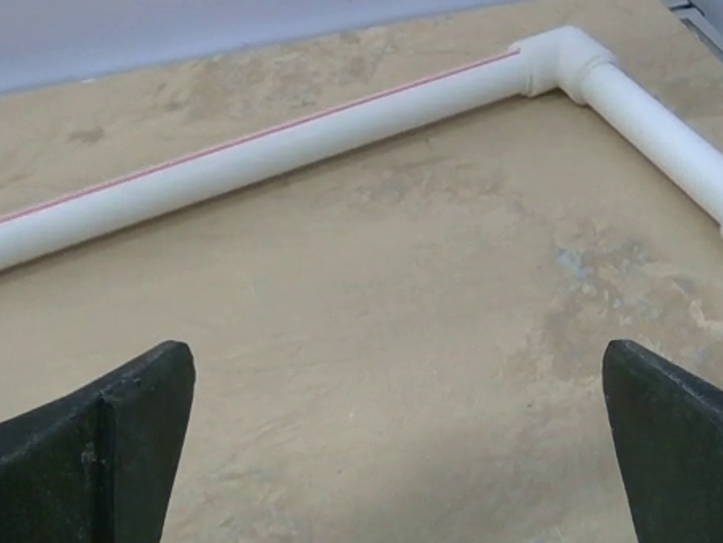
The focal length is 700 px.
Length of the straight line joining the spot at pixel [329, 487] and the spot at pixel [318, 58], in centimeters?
31.2

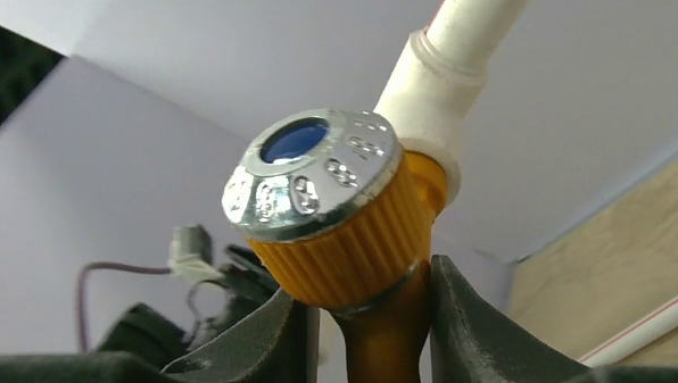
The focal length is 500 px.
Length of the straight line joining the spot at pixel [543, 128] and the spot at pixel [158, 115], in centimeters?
65.7

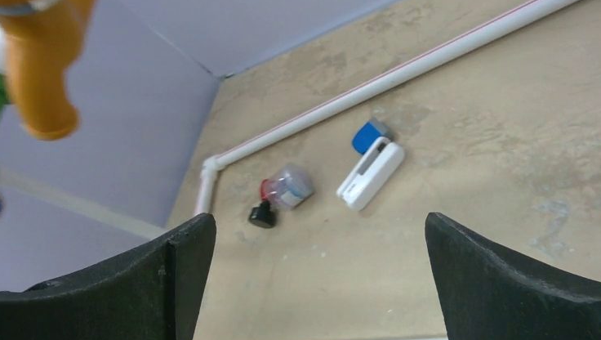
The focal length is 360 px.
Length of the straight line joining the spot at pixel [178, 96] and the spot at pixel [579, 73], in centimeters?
84.1

